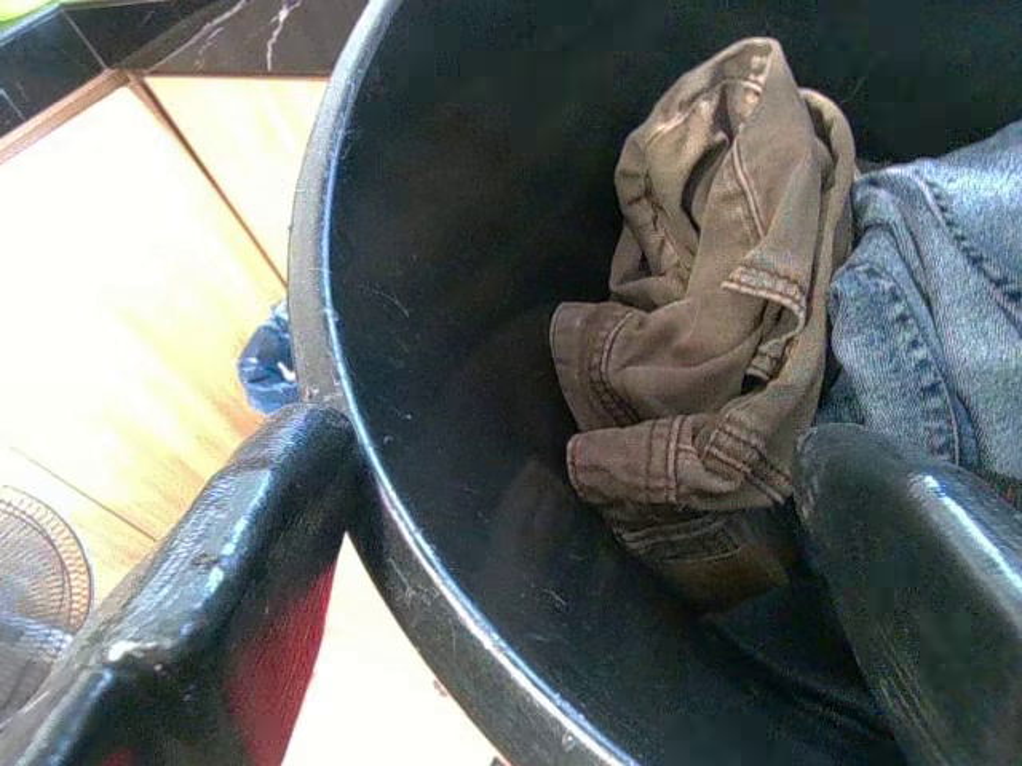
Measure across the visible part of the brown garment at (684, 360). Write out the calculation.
Actual span ≈ 18.2 cm
Opposite edges: (645, 559), (749, 40)
Apparent span = √((749 − 645)² + (559 − 40)²) = 529 px
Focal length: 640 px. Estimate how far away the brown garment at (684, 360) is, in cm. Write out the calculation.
Depth = focal length × actual span / apparent span = 640 × 18.2 / 529 = 22.0 cm
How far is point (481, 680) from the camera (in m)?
0.08
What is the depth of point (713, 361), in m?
0.20
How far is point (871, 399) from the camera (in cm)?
21.0
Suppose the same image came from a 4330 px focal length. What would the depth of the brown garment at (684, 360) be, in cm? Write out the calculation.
Depth = focal length × actual span / apparent span = 4330 × 18.2 / 529 = 149.0 cm
